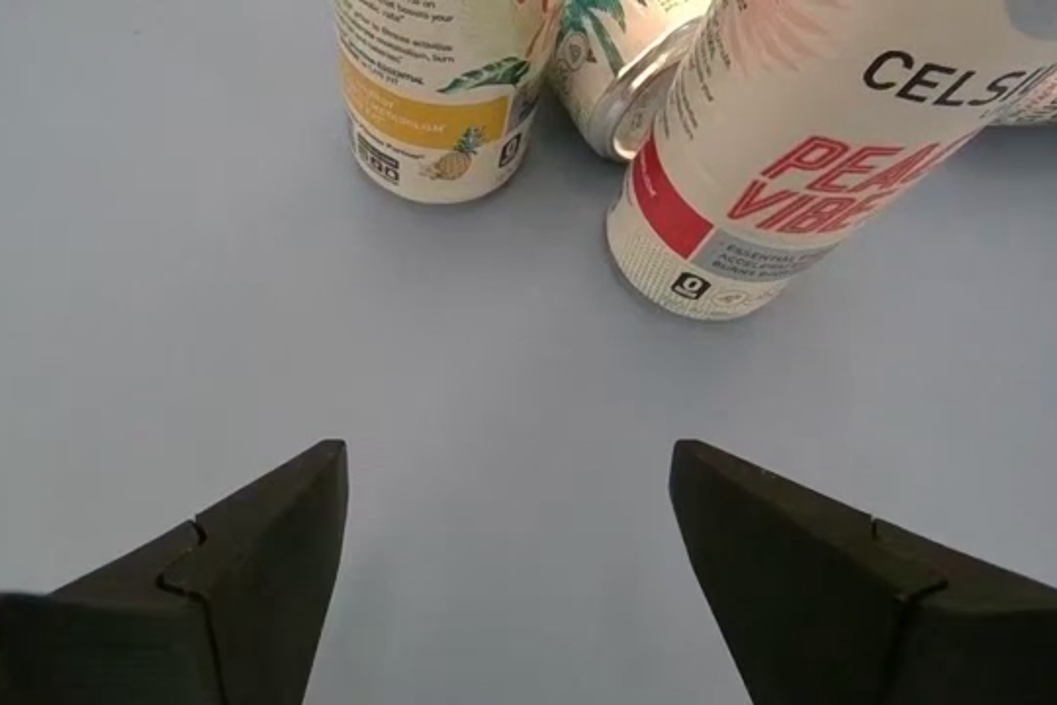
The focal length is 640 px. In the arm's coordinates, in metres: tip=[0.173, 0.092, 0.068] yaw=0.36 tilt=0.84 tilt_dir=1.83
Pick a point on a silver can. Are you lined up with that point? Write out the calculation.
Silver can: pixel (623, 42)
Going straight down, the gripper lands at: (464, 546)
Offset right in the image ≈ 0.035 m
Offset up in the image ≈ 0.119 m
Image right, in the arm's axes = (cos(yaw), sin(yaw)) = (cos(0.36), sin(0.36)) = (0.936, 0.352)
Image up, in the arm's axes = (-sin(yaw), cos(yaw)) = (-0.352, 0.936)
Move = offset right × image right + offset up × image up = 0.035 × (0.936, 0.352) + 0.119 × (-0.352, 0.936) = (-0.009, 0.124) m
Target = tip + move = (0.173, 0.092) + (-0.009, 0.124) = (0.164, 0.216) m
Distance to move = √((-0.009)² + 0.124²) = 0.124 m
Lined up (within 0.02 m)? 0.124 ≥ 0.02, so no
